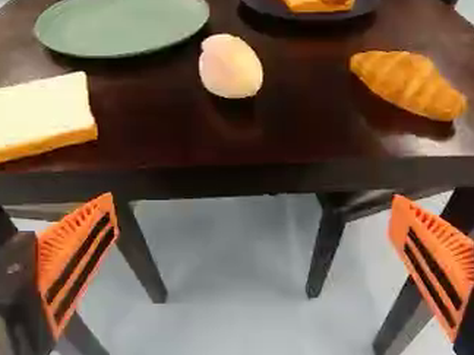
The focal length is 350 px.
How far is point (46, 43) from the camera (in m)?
0.46
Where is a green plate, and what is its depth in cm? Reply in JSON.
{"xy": [119, 21], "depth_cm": 54.2}
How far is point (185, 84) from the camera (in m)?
0.42
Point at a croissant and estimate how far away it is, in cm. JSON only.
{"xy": [410, 85], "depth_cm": 36.8}
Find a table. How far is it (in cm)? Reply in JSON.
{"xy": [306, 127], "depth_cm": 36.3}
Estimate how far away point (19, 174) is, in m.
0.32
